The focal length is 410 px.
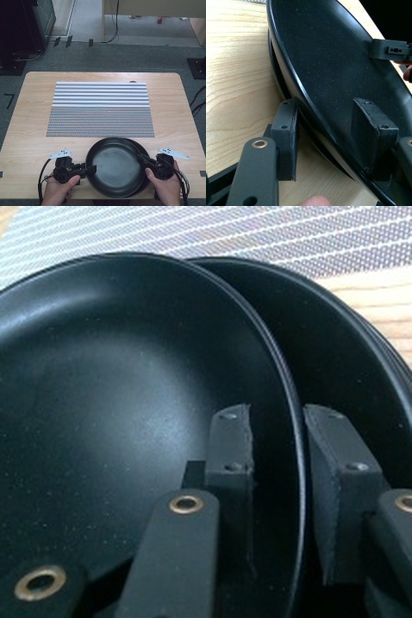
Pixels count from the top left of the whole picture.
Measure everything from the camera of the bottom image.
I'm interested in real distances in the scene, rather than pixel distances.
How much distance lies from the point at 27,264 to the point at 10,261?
36 mm

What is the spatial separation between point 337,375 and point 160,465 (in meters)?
0.072

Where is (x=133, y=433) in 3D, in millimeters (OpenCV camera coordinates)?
(-28, 9, 166)

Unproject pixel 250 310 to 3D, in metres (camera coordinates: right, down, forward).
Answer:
(0.013, -0.030, 0.119)

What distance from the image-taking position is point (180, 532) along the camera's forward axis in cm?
6.1

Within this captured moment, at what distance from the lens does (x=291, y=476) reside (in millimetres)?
90

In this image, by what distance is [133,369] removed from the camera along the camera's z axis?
0.578 feet

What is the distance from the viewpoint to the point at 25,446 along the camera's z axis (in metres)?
0.188

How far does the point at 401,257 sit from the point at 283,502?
12.4 cm

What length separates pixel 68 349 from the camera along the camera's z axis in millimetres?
197

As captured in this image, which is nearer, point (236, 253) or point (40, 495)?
point (40, 495)

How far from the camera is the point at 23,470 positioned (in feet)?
0.599

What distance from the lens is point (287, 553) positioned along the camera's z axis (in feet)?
0.276

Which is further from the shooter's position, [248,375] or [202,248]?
[202,248]

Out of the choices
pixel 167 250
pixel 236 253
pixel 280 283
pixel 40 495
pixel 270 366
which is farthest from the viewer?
pixel 167 250

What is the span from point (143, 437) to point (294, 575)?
0.320 ft

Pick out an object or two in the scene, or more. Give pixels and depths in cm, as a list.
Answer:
- top plate (62,407): 18.8 cm

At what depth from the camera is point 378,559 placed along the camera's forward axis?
64 millimetres
